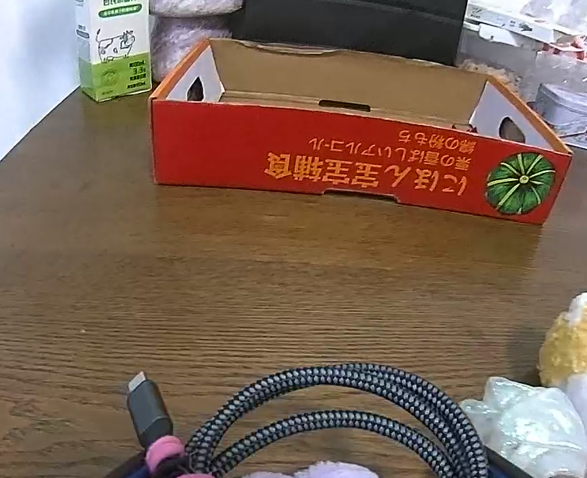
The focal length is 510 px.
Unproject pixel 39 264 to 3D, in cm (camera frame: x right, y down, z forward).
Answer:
(-16.6, 1.1, 30.4)

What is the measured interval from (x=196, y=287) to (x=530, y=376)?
7.90 inches

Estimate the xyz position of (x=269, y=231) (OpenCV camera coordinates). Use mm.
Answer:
(-16, -5, 350)

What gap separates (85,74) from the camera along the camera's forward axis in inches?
22.05

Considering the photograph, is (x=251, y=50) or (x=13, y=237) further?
(x=251, y=50)

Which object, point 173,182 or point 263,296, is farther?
point 173,182

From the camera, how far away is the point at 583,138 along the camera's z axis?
23.72 inches

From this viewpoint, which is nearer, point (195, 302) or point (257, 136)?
point (195, 302)

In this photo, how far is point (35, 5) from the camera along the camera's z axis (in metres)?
0.639

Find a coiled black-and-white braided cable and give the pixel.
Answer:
(336, 377)

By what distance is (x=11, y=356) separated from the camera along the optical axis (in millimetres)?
240

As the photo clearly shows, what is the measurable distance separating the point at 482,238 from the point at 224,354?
0.735 feet

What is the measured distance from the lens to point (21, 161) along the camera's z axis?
1.408 feet

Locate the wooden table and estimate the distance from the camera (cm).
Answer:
(49, 296), 28.0 cm

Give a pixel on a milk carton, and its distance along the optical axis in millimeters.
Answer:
[114,3], 505 millimeters

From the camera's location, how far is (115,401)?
224 millimetres

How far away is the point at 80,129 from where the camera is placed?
0.490m

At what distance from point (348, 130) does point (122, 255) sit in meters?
0.177

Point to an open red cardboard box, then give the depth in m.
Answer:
[356, 166], 0.379 m

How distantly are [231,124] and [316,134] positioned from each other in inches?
2.41

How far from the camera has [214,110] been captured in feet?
1.161
